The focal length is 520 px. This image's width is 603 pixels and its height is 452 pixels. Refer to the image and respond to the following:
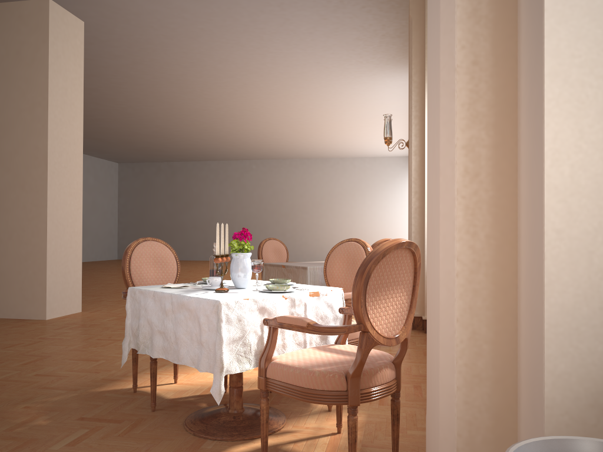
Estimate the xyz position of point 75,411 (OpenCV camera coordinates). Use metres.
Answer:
(-1.21, 0.96, 2.78)

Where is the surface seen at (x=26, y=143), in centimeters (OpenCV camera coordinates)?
(-312, -100, 591)

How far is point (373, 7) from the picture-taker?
6957mm

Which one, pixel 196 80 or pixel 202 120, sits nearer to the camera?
pixel 196 80

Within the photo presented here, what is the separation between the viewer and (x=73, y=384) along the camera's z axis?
3303mm

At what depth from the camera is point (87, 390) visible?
3.16m

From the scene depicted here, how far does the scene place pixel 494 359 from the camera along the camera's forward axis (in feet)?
3.41

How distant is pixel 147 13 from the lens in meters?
7.17

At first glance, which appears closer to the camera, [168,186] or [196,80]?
[196,80]

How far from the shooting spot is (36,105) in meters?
5.89

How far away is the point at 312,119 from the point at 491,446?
42.5 ft

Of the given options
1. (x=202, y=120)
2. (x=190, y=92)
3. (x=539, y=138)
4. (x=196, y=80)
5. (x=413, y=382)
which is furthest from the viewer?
(x=202, y=120)

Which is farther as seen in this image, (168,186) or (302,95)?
(168,186)

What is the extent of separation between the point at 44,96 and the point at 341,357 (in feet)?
17.1

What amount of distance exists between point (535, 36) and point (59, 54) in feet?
20.7

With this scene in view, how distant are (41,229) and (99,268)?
32.8 ft

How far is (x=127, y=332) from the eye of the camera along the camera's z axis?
2620 millimetres

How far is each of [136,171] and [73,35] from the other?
15.8 meters

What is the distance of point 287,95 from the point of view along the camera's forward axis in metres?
11.2

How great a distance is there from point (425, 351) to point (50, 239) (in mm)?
4272

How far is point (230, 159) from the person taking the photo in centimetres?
2044

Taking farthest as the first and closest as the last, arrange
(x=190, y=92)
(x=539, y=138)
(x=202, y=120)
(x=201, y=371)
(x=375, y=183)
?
1. (x=375, y=183)
2. (x=202, y=120)
3. (x=190, y=92)
4. (x=201, y=371)
5. (x=539, y=138)

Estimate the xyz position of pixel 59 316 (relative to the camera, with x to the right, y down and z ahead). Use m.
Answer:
(-2.81, 0.98, 6.07)
